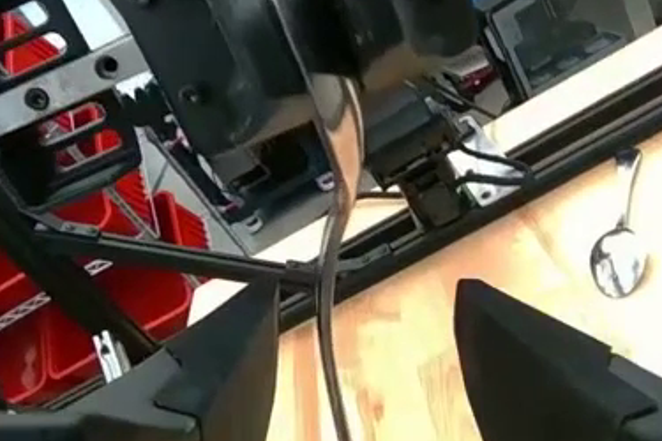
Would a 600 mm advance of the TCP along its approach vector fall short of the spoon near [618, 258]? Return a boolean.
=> false
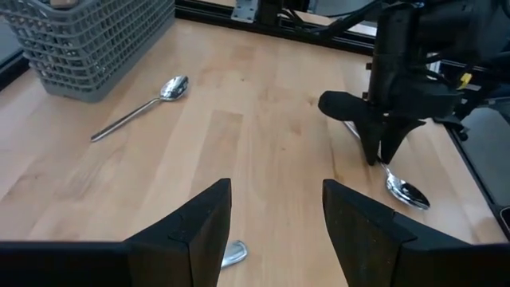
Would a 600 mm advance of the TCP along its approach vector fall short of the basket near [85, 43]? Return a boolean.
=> false
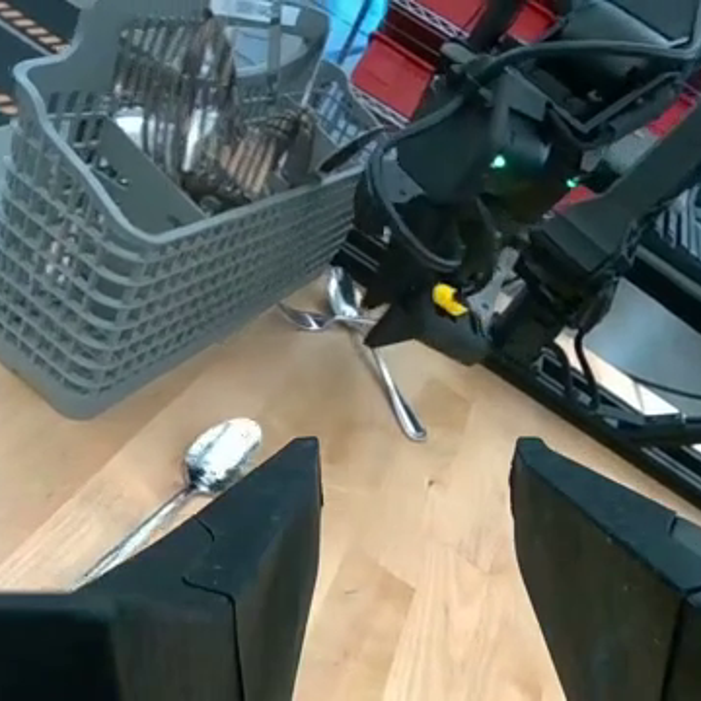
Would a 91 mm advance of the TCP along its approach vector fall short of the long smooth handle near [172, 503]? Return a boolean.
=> true
